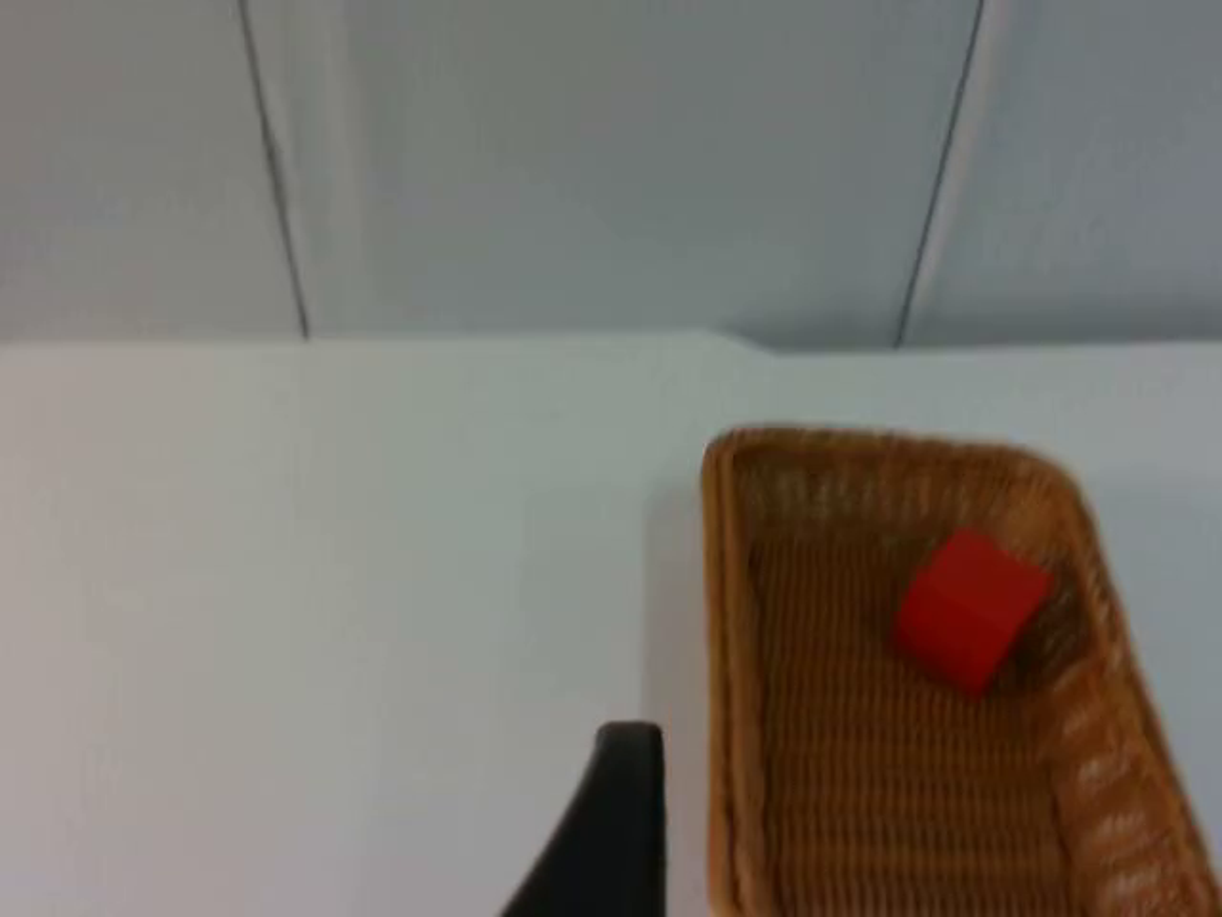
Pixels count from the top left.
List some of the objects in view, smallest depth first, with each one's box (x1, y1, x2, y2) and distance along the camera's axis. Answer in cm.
- brown wicker basket: [703, 430, 1222, 915], 50.8 cm
- red cube: [894, 529, 1052, 695], 51.7 cm

